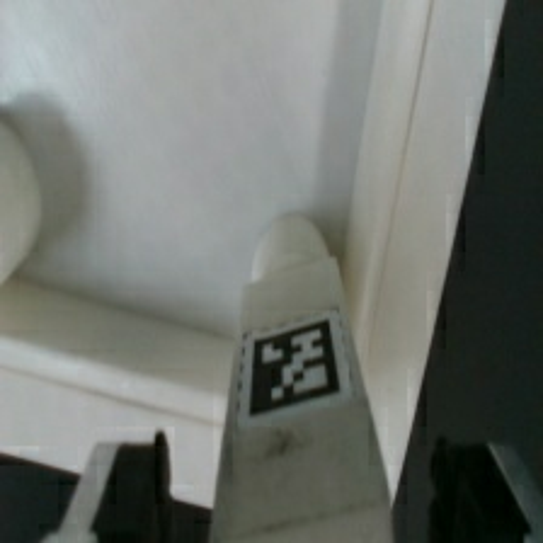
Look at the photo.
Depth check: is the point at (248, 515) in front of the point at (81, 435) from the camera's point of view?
yes

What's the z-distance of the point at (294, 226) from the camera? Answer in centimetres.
14.6 centimetres

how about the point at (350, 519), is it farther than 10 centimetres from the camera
no

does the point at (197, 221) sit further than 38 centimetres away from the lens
no

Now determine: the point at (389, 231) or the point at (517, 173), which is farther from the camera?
the point at (517, 173)

